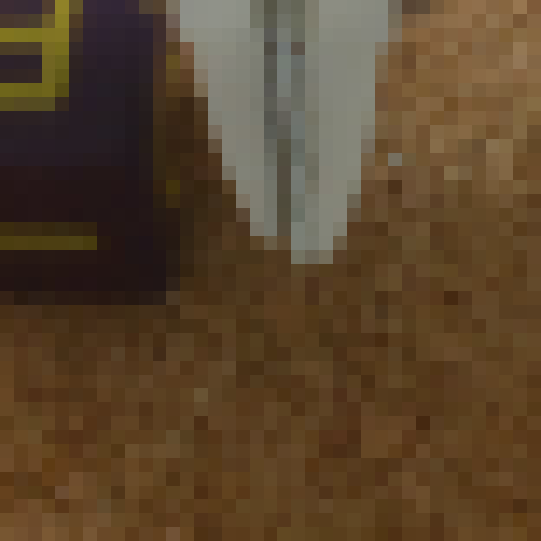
1. What's the distance between the point at 270,381 and the point at 298,450? [cm]
1.0 cm
2. What distance is the point at 256,353 from the camera at?
1: 13.5 cm
2: 19.2 cm
3: 9.5 cm
4: 6.7 cm
2
3. Please report how much more distance separates the camera from the point at 228,284 than from the point at 62,145.
1: 4.8 cm
2: 2.8 cm
2
4. What's the distance to the point at 270,381 from the camera position?
1: 9.4 cm
2: 19.1 cm
3: 27.2 cm
4: 13.4 cm
2
5. the camera and the point at 298,450 less than 44 cm apart?
1: Yes
2: No
1
6. What distance is the point at 6,478 from the camera at?
1: 4.5 cm
2: 18.7 cm
3: 9.1 cm
2
7. What's the camera's distance to the point at 534,436?
1: 27.7 cm
2: 18.5 cm
3: 41.6 cm
2
8. Please determine how far apart the point at 534,436 and the point at 62,145 are.
1: 6.9 cm
2: 10.3 cm
3: 3.1 cm
4: 4.6 cm
1
